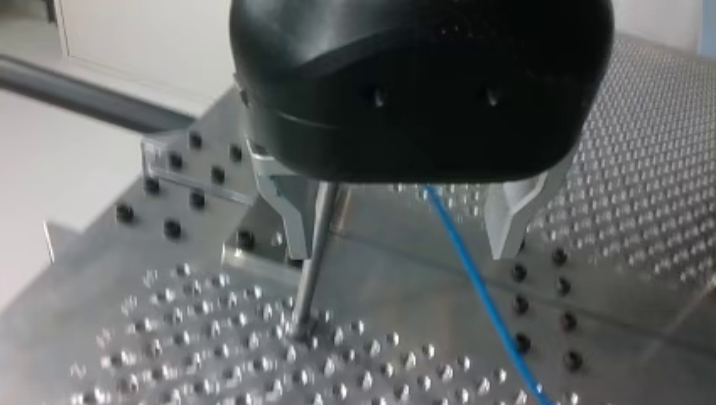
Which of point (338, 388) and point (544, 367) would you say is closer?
point (338, 388)

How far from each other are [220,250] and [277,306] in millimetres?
52

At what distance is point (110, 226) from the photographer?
29.8 centimetres

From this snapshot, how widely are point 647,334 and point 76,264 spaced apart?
1.116 ft

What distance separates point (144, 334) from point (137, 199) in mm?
101

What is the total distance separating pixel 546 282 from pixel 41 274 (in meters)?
0.298

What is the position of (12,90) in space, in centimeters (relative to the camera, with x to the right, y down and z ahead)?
(-30.7, -10.8, 45.1)

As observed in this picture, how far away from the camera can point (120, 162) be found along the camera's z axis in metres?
1.452

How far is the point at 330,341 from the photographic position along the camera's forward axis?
0.886 ft

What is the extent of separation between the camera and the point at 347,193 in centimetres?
36.9

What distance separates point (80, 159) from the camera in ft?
4.676

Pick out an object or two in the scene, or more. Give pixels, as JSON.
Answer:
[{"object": "thin post", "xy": [311, 260]}]

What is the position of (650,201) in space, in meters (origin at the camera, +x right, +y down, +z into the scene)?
(0.257, -0.011, 0.459)

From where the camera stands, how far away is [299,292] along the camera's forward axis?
0.835ft

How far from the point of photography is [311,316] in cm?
27.8

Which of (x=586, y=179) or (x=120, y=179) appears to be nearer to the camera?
(x=586, y=179)

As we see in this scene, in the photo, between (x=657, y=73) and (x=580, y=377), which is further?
(x=657, y=73)

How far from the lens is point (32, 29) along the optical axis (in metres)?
1.878
